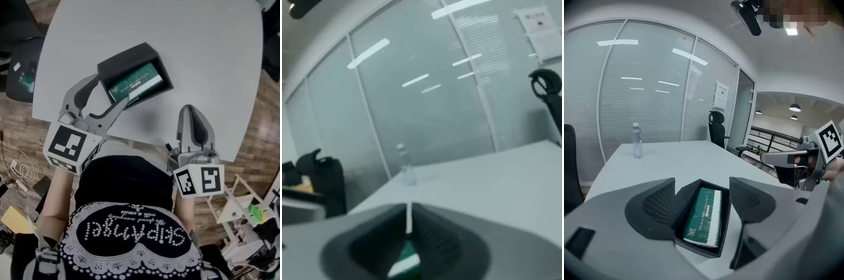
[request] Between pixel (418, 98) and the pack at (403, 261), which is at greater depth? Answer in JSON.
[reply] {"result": "pixel (418, 98)"}
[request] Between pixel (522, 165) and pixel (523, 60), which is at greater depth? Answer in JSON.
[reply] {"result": "pixel (523, 60)"}
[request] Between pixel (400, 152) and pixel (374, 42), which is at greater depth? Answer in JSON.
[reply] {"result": "pixel (374, 42)"}
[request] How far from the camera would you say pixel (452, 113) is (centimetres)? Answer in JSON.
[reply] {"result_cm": 111.5}
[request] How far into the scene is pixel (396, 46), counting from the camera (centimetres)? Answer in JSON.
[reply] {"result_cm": 113.8}
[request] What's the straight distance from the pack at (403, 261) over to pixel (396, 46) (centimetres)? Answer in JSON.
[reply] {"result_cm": 146.1}
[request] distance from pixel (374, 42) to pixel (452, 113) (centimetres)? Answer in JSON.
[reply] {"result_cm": 108.4}
